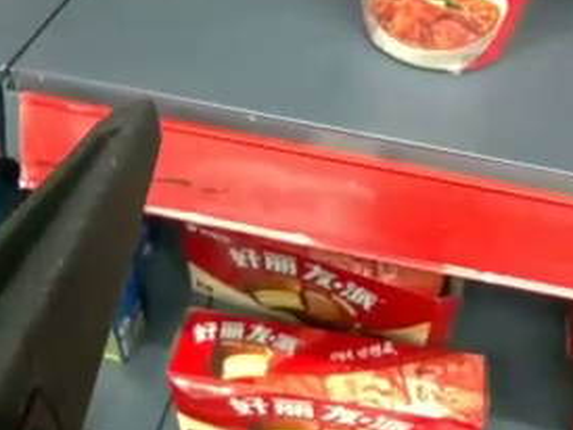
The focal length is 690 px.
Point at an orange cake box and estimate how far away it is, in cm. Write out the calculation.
Pixel: (360, 399)
Opposite edges: (169, 369), (485, 420)
Apparent span = sqrt((485 - 169)^2 + (420 - 369)^2) = 320 px
Real span ≈ 25.3 cm
Distance from the camera = focal length * real span / apparent span = 690 * 25.3 / 320 = 54.6 cm
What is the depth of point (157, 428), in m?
0.619
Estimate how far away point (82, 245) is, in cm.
8.8
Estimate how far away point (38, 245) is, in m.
0.086
